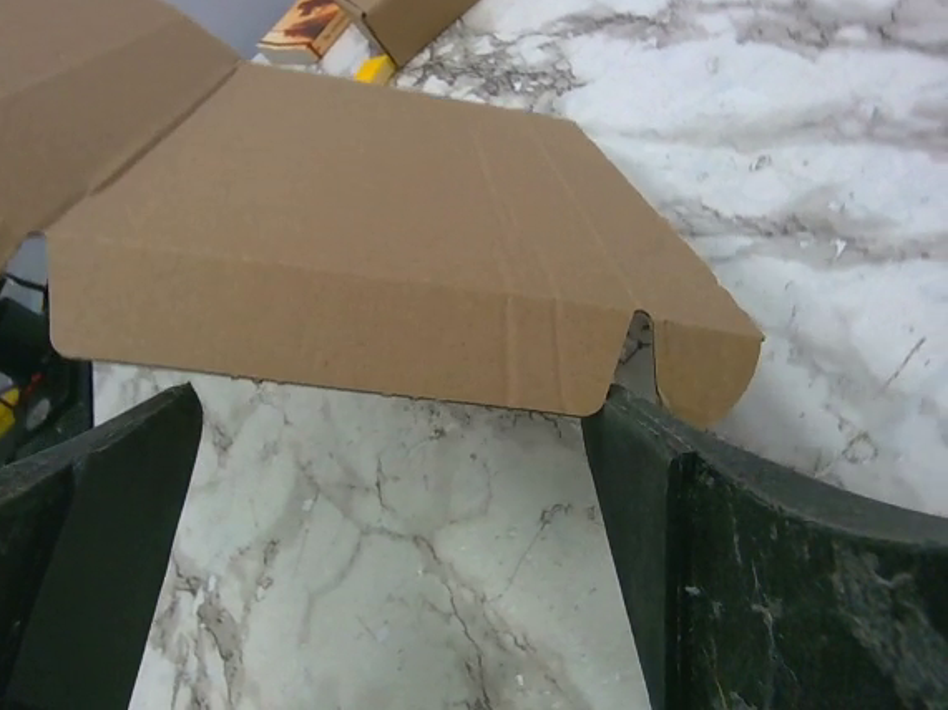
**Question:** Keeping the gripper fixed, which way in the image must the small yellow block seen at 377,70 be moved to line up with it: left or right?
**Answer:** right

**Question:** Is the cardboard box seen at 422,271 sitting within 2 cm of the gripper's centerline? True or false?
**Answer:** false

**Question:** The cardboard box seen at 422,271 is fixed in place. Closer to the camera or farther from it: which way does the small yellow block seen at 377,70 have to go to reach it?
**Answer:** closer

